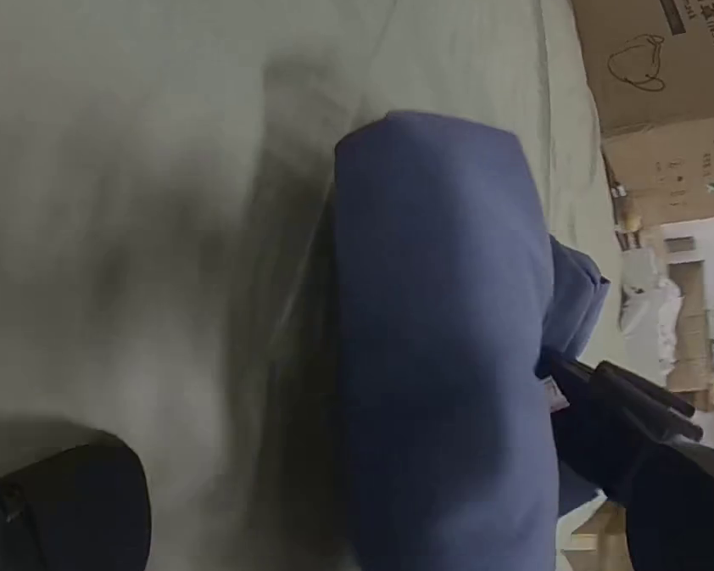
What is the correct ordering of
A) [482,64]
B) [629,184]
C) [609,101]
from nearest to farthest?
[482,64], [609,101], [629,184]

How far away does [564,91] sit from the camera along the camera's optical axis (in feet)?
1.644

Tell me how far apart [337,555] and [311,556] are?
0.041 ft

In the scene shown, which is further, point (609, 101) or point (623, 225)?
point (623, 225)

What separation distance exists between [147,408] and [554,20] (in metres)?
0.669

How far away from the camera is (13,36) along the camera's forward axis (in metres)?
0.070

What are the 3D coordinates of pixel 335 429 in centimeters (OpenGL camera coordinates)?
(-0.7, -4.4, -14.3)

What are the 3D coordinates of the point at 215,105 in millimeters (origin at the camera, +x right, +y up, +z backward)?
(-36, 45, -113)

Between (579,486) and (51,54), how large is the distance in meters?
0.262

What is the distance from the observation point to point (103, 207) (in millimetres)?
89

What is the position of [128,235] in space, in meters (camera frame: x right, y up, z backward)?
(-0.048, 0.010, -0.094)

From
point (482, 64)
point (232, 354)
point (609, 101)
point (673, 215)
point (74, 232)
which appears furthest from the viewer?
point (673, 215)

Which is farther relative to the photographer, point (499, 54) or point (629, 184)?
point (629, 184)

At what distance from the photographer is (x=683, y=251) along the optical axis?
246.1cm

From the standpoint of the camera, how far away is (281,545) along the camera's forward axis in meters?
0.121

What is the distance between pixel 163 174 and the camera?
0.331 feet

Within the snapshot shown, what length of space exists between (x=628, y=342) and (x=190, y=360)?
888mm

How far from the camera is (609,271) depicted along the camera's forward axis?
657mm

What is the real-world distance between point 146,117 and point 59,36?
2.7cm

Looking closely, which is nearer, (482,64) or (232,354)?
(232,354)

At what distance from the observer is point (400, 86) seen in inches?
7.39

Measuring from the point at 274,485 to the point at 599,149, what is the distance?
803 millimetres

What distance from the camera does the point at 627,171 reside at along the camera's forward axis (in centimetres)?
86.6
